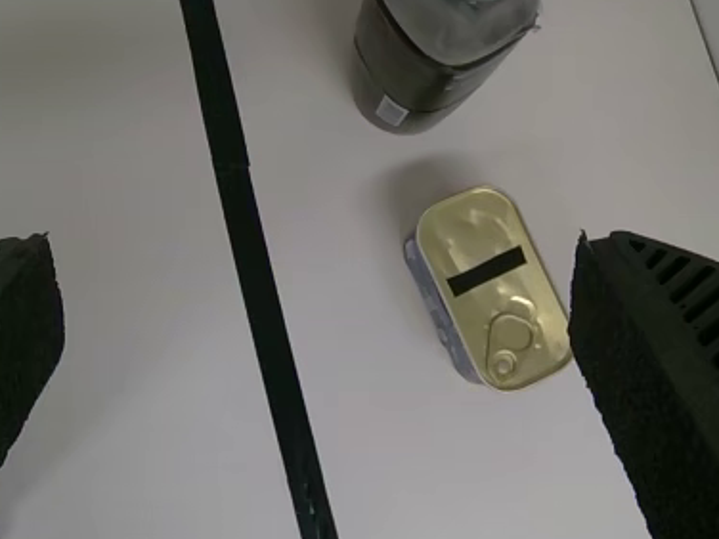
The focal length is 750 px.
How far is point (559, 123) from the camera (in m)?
0.453
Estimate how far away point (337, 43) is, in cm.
44.1
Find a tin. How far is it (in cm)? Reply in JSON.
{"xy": [494, 295], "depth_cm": 37.7}
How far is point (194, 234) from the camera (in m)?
0.404
